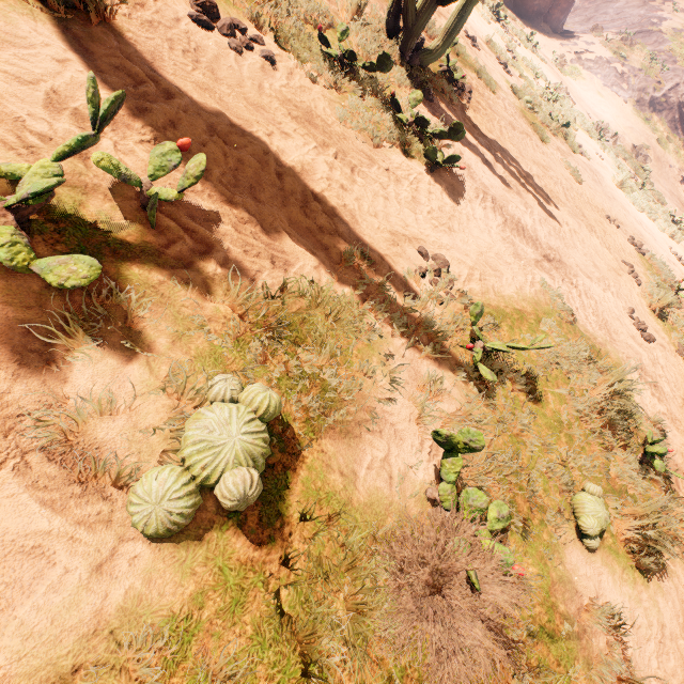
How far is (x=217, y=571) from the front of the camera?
131 cm

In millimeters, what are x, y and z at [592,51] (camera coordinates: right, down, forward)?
(16259, -18825, 22188)

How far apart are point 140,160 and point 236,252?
783 millimetres

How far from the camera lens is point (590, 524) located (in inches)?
99.9

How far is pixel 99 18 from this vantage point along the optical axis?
244 centimetres

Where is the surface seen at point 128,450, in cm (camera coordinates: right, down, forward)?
(-84, 43, 135)

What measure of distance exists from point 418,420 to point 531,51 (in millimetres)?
22302

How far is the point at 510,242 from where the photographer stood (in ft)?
15.3

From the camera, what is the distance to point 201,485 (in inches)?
53.5

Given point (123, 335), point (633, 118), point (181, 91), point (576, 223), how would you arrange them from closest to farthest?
point (123, 335), point (181, 91), point (576, 223), point (633, 118)

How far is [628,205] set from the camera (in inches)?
439

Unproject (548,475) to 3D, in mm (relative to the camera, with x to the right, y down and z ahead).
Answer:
(1682, 1082, 2781)

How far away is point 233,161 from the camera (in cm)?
256

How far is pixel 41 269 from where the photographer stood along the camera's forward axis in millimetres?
1301

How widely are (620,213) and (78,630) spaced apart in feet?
43.5

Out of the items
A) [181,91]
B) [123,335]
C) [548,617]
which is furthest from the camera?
[181,91]

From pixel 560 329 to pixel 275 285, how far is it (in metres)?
3.70

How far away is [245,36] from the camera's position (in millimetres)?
3568

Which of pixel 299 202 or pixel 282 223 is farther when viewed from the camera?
pixel 299 202

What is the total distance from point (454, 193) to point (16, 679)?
16.8 ft

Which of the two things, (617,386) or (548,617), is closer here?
(548,617)

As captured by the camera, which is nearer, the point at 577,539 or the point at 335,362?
the point at 335,362

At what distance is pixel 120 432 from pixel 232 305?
835mm
